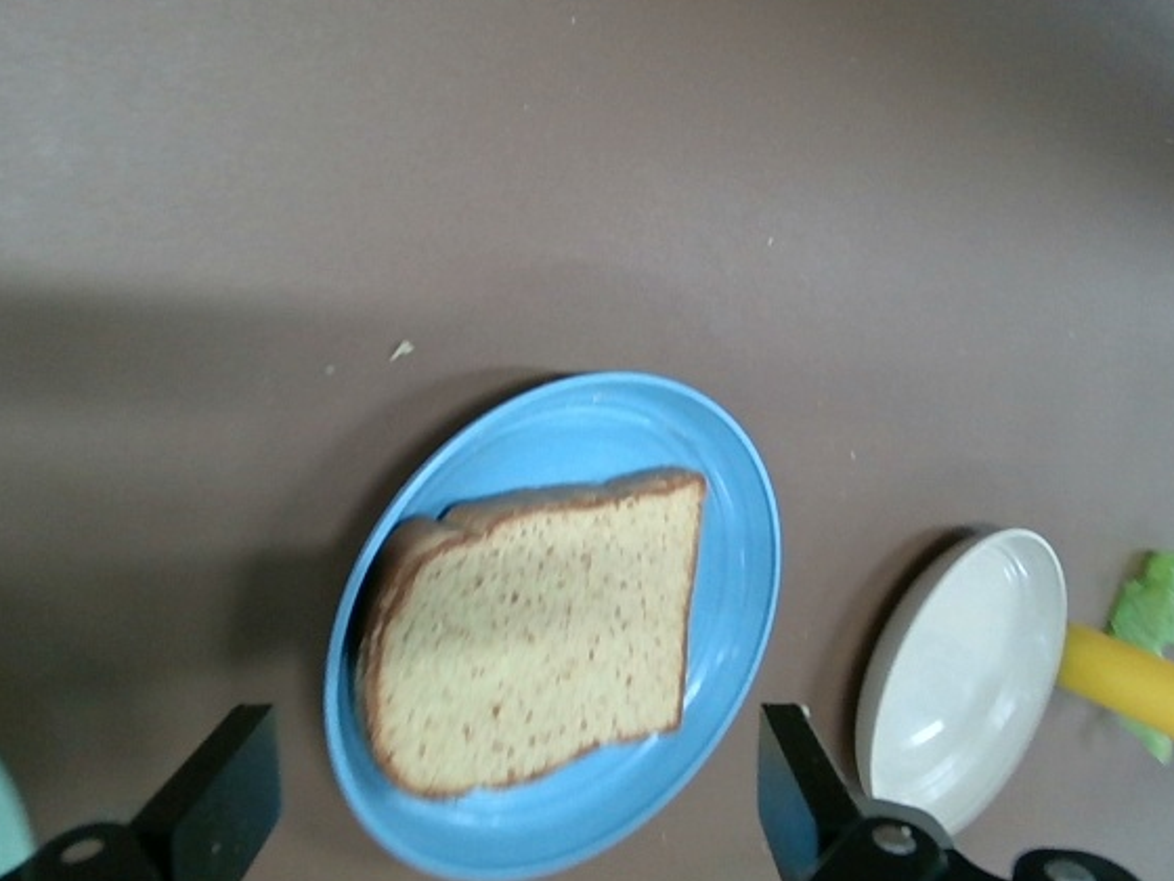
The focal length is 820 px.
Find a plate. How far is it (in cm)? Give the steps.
Pixel: (596, 426)
Edge pixels: (398, 857), (705, 396)
Apparent span = √((705 - 398)² + (857 - 396)²) = 554 px
Real span ≈ 20.4 cm
Distance = focal length · real span / apparent span = 820 · 20.4 / 554 = 30.2 cm
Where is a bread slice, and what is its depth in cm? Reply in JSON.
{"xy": [527, 619], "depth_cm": 29.9}
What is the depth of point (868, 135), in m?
0.377
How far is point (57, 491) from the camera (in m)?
0.225
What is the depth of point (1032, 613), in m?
0.540
